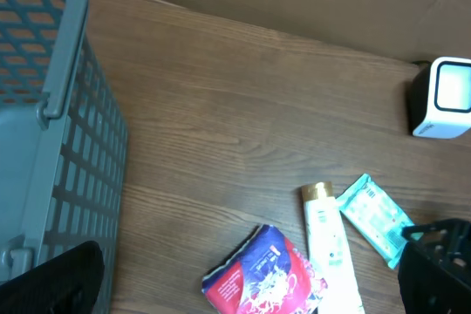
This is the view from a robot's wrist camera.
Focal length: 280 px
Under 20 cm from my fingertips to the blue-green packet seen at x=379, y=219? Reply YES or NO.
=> NO
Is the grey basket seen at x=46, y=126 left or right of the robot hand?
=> left
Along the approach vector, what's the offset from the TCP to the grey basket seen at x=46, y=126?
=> 4.9 in
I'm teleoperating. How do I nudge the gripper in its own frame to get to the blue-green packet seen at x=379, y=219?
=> right: 8.4 in, down: 8.5 in, forward: 11.5 in
